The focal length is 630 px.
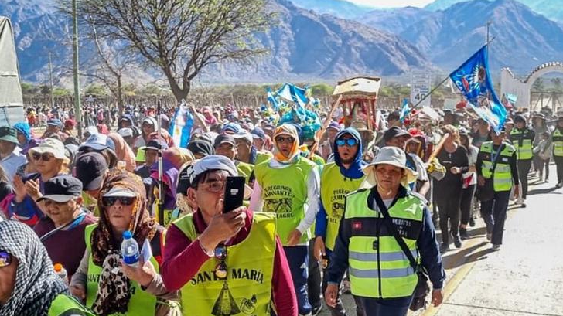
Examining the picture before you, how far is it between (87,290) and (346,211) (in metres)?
1.68

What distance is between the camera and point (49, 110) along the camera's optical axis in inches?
1623

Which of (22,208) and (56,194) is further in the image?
(22,208)

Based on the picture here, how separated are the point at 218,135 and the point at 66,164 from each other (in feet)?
9.88

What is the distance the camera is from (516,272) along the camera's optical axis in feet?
24.5

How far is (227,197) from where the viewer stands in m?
2.82

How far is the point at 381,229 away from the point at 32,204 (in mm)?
2833

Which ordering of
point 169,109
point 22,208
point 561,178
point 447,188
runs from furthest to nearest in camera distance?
point 169,109 → point 561,178 → point 447,188 → point 22,208

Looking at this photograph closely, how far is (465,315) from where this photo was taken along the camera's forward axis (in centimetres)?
602

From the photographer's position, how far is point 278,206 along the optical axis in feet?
18.2

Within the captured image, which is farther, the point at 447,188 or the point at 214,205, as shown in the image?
the point at 447,188

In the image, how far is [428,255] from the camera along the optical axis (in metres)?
4.08

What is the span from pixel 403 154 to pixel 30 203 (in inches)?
118

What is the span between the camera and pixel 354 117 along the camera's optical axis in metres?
14.6

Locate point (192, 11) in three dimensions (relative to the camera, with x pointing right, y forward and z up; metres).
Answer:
(-3.36, 24.43, 5.60)

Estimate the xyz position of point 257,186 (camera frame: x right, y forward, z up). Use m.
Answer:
(-0.21, 5.62, -0.25)

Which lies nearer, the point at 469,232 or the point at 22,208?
the point at 22,208

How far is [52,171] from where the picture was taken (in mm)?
5165

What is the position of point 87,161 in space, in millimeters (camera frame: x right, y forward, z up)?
(-1367, 4606, -20)

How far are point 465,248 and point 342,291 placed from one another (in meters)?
2.85

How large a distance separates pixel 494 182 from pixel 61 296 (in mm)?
7377

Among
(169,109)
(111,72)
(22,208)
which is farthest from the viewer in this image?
(169,109)

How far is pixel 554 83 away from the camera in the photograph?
71.9m
